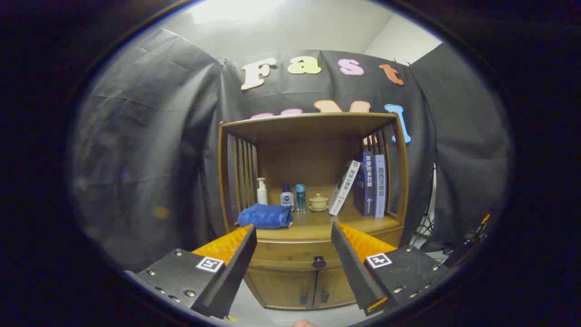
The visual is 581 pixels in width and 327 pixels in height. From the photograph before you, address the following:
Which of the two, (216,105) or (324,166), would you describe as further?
(216,105)

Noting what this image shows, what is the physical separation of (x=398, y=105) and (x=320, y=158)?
1.164m

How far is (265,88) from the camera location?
1.208 m

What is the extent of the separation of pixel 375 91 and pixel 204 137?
1680mm

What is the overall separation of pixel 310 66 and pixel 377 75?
78.2 cm

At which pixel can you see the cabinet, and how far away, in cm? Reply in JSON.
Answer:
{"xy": [313, 190], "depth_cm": 92.1}

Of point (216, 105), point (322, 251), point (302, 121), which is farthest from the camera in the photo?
point (216, 105)

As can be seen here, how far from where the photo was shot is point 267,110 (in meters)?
1.190

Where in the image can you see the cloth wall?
(136, 181)

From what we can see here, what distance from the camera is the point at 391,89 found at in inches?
44.72

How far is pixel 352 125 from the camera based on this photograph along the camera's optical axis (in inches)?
23.82

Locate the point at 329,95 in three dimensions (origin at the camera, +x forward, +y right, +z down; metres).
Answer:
(1.163, 0.321, -0.764)

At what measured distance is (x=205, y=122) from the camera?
3.460 ft

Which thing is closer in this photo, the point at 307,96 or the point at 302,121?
the point at 302,121

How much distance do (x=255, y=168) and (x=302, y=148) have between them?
33.5 centimetres

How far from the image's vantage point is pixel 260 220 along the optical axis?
0.554 m

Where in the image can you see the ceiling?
[236, 11]

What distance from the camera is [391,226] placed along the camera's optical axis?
0.459 metres

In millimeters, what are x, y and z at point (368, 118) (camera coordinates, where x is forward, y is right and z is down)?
(521, 302, -237)

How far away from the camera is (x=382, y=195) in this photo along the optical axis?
601 mm
